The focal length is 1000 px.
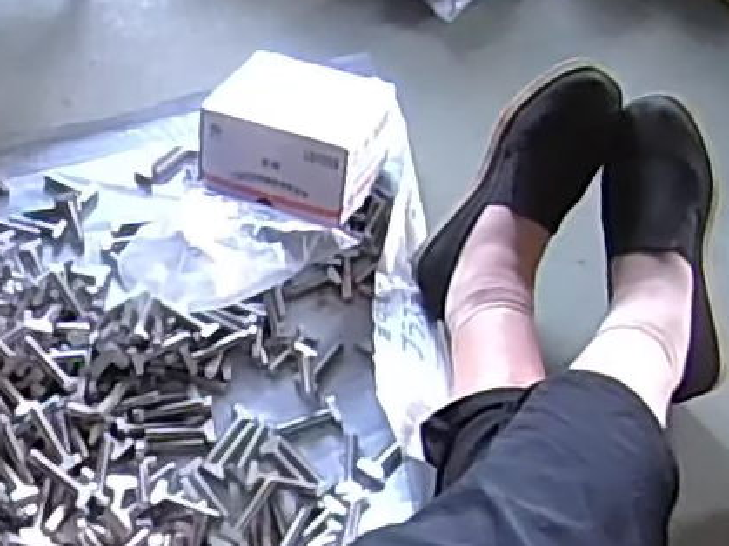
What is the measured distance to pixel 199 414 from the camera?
2.651 feet

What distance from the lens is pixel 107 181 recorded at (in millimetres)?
959

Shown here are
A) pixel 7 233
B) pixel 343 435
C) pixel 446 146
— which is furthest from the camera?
pixel 446 146

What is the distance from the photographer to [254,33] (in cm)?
114.3

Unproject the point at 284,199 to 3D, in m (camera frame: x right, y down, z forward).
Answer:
(-0.073, -0.068, 0.906)

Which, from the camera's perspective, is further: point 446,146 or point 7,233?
point 446,146

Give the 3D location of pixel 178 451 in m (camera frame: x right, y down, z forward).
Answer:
(-0.145, 0.137, 0.787)

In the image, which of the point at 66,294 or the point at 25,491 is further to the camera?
the point at 66,294

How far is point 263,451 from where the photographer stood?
2.616 feet

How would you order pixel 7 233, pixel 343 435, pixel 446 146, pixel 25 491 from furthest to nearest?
pixel 446 146 → pixel 7 233 → pixel 343 435 → pixel 25 491

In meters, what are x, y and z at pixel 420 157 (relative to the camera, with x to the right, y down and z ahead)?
(0.057, -0.120, 1.036)

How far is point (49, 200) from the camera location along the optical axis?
934mm

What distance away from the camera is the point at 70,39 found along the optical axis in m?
1.11

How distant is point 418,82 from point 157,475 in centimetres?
54.4

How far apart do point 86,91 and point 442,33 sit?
0.41m

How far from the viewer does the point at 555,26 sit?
118.7cm

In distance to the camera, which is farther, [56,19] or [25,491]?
[56,19]

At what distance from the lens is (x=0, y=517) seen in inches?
27.90

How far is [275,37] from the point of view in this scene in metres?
1.14

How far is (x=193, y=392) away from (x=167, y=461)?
6.2 centimetres

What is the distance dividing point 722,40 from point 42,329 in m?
0.86

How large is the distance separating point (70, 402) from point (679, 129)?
526 mm

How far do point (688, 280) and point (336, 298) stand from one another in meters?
0.30
